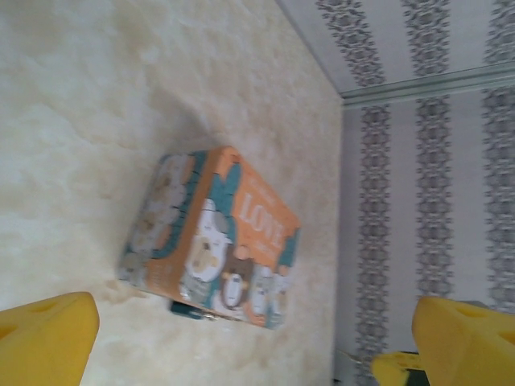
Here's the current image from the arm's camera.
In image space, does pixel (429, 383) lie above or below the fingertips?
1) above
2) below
2
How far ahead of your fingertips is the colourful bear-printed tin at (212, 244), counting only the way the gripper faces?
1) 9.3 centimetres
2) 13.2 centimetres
2
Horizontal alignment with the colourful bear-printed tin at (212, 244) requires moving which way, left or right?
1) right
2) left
2
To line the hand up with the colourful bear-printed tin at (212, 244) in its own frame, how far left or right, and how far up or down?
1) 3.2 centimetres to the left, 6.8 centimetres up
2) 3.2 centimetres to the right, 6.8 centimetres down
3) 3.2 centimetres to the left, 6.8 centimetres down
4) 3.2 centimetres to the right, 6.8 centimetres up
3
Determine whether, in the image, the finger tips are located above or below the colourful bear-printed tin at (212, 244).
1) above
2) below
2
